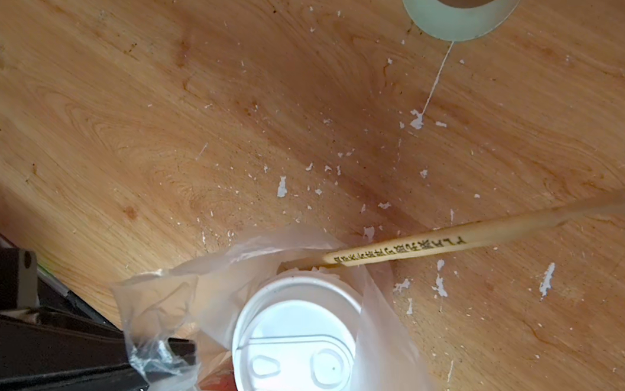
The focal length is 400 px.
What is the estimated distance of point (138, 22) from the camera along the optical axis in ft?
1.44

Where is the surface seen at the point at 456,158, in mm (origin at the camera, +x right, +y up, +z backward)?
(131, 29, -367)

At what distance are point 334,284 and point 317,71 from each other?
9.71 inches

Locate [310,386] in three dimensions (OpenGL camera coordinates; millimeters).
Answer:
(-1, -95, -201)

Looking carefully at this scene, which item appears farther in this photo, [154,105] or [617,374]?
[154,105]

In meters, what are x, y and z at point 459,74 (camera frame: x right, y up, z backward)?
(0.131, 0.099, -0.367)

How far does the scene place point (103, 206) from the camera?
1.467ft

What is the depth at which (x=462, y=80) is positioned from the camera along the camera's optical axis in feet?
1.20

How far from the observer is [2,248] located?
162mm

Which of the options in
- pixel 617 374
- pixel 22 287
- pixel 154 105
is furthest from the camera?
pixel 154 105

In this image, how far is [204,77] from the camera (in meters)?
0.42

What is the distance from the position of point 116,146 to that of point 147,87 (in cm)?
7.1

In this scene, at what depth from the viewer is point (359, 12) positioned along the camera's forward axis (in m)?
0.39

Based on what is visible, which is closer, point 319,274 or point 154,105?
point 319,274

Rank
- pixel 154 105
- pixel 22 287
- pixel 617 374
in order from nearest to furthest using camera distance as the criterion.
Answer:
pixel 22 287, pixel 617 374, pixel 154 105

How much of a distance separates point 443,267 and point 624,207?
154 mm

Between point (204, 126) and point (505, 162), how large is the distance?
292mm

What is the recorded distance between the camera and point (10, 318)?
0.465ft

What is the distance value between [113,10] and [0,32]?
152mm

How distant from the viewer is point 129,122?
0.44 metres

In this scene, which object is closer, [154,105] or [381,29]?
[381,29]

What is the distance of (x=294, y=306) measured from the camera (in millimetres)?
200

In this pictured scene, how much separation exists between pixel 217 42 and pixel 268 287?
0.962ft
